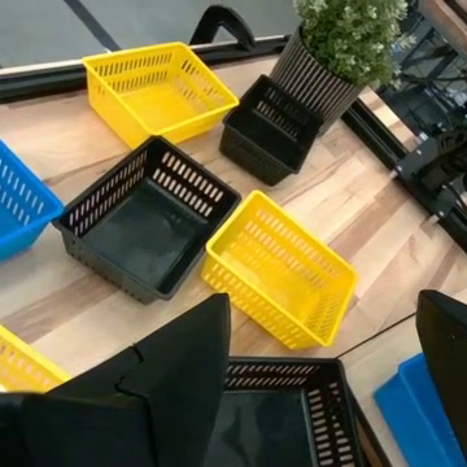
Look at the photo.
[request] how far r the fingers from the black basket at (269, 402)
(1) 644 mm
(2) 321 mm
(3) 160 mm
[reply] (2) 321 mm
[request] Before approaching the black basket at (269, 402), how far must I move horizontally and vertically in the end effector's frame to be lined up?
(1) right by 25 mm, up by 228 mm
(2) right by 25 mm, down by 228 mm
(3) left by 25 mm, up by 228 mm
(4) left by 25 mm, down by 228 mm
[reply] (4) left by 25 mm, down by 228 mm
